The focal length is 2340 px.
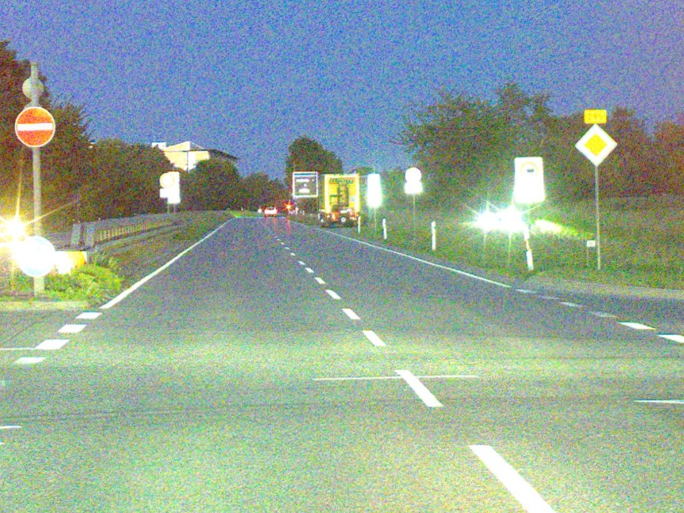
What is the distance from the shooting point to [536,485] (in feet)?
42.3

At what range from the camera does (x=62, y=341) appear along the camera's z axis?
26.2 metres

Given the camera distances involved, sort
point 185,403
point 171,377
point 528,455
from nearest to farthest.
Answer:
point 528,455
point 185,403
point 171,377

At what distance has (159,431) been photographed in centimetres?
1596

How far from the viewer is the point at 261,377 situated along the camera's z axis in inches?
830

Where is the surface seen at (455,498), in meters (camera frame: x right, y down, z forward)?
(0.59, 1.25, 12.24)

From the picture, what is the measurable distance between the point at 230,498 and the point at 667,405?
6.81 metres

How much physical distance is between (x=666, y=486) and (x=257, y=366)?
9.70 m

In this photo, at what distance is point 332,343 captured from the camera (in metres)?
26.2

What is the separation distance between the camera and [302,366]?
73.5 feet

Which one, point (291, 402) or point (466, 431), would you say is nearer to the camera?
point (466, 431)

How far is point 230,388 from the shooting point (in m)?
19.7

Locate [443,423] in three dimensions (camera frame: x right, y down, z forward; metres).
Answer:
(0.72, 1.17, 16.60)

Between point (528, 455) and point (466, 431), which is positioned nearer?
point (528, 455)

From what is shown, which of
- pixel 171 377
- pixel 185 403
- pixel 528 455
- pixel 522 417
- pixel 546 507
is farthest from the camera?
pixel 171 377

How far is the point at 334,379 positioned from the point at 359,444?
544 cm

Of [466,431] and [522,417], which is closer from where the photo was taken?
[466,431]

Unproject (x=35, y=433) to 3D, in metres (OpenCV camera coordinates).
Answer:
(-2.08, 1.19, 15.84)

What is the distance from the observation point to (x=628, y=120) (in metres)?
45.7

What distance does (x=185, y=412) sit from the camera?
17375mm

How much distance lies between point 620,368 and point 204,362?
13.2 ft

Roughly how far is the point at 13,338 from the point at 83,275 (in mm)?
12291

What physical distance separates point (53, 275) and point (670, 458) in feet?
82.4
